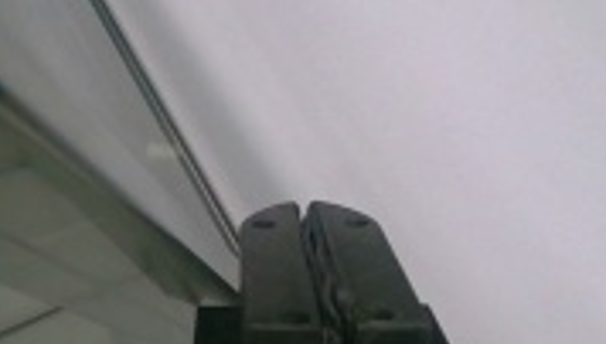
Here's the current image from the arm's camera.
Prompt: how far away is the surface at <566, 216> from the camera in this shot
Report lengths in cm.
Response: It's about 23.0 centimeters away.

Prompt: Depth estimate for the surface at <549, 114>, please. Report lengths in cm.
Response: It's 24.9 centimeters away.

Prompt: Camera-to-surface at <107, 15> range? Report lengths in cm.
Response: Around 24.4 centimeters.

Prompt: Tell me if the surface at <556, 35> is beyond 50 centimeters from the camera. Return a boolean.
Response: false

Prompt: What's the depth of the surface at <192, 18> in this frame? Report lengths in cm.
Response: I'd say 24.8 centimeters.

